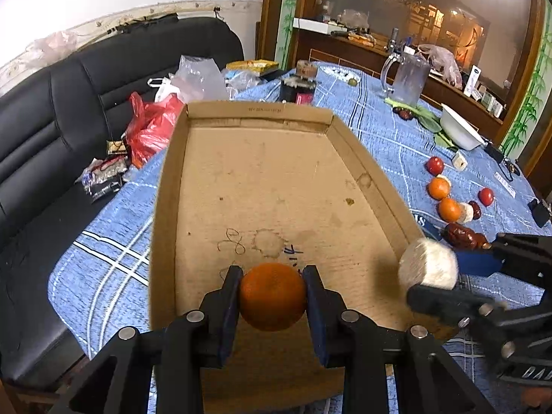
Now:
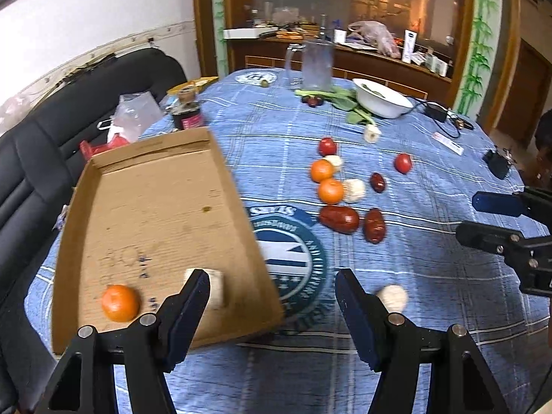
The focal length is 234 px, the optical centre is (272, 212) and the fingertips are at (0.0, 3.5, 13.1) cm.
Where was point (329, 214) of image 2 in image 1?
[455, 231]
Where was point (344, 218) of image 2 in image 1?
[468, 238]
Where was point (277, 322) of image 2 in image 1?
[447, 333]
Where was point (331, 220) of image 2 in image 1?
[457, 238]
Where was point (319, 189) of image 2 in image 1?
[439, 205]
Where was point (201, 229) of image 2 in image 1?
[351, 224]
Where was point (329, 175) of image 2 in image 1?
[447, 194]
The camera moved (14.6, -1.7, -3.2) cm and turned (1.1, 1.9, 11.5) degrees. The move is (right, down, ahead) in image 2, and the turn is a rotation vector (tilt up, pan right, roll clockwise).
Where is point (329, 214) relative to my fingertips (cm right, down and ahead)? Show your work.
Same point in image 1: (455, 231)
Lens distortion: too large to triangulate
Depth: about 24.5 cm
Right of the camera = (x - centre x) * depth / focal length = (329 - 272) * 24.5 / 234 = 6.0 cm
Down from the camera = (y - centre y) * depth / focal length = (214 - 212) * 24.5 / 234 = 0.2 cm
Offset = (right, down, depth) - fingertips = (6.0, 0.2, 24.5) - (0.0, 3.5, 13.1) = (6.0, -3.3, 11.4) cm
Between the fingers? no
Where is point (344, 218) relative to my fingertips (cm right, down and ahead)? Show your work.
Same point in image 1: (468, 238)
Lens distortion: too large to triangulate
Depth: about 23.6 cm
Right of the camera: about 7.6 cm
Down from the camera: about 0.6 cm
Offset = (right, down, depth) - fingertips = (7.6, 0.6, 23.6) - (0.0, 3.5, 13.1) = (7.6, -2.9, 10.5) cm
Between the fingers? no
